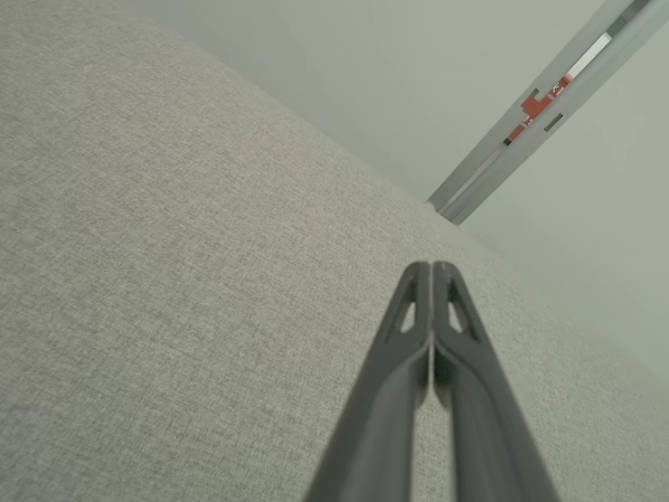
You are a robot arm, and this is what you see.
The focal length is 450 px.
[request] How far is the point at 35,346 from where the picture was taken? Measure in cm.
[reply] about 18.0 cm
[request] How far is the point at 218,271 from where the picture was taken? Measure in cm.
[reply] about 24.1 cm
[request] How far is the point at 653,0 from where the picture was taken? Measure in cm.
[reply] about 53.8 cm
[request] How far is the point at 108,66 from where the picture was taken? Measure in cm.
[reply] about 31.8 cm
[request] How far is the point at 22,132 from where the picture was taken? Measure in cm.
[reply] about 24.2 cm
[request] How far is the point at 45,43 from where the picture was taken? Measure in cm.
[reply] about 30.3 cm
